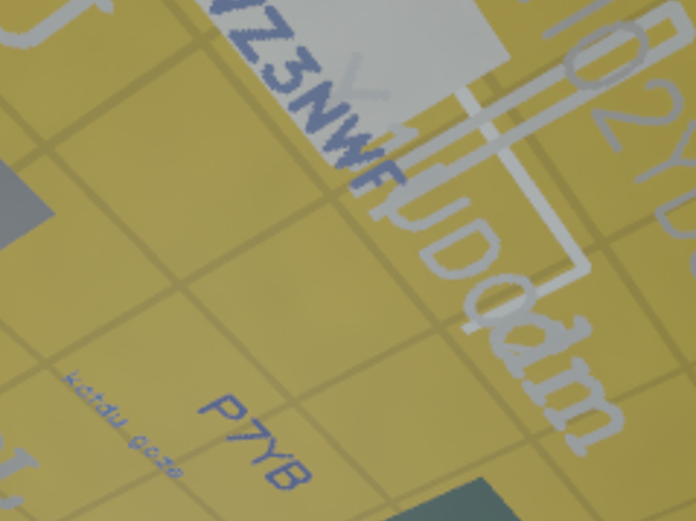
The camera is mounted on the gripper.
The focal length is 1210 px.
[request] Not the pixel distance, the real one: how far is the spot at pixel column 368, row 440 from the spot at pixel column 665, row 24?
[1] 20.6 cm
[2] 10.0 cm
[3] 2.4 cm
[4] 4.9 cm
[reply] 2
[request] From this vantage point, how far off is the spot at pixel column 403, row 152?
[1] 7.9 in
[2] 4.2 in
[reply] 1
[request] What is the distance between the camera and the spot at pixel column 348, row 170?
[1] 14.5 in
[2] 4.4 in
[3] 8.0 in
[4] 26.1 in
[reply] 3
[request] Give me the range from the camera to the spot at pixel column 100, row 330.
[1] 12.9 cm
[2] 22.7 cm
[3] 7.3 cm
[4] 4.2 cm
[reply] 2
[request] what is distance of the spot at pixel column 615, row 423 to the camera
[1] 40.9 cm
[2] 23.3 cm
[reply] 2
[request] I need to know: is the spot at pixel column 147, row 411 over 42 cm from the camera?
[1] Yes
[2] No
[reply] 2
